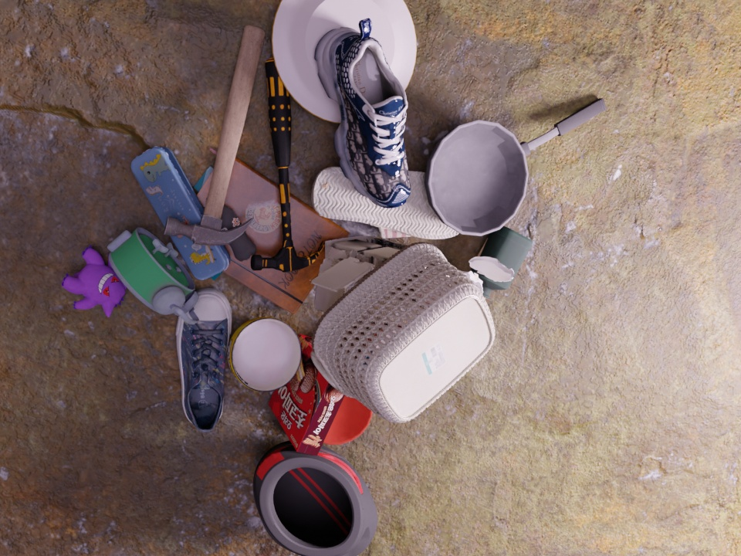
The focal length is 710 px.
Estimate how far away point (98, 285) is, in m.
1.041
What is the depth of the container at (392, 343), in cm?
98.9
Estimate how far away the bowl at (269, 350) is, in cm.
112.9
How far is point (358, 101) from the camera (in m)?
0.949
